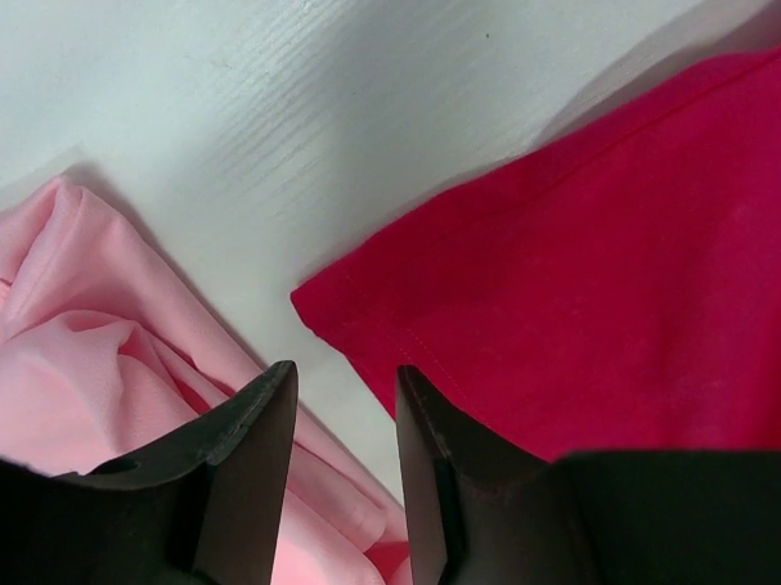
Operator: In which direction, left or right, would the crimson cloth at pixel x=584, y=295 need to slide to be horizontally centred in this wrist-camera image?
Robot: left
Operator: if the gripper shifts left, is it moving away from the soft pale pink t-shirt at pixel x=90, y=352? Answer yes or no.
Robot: no
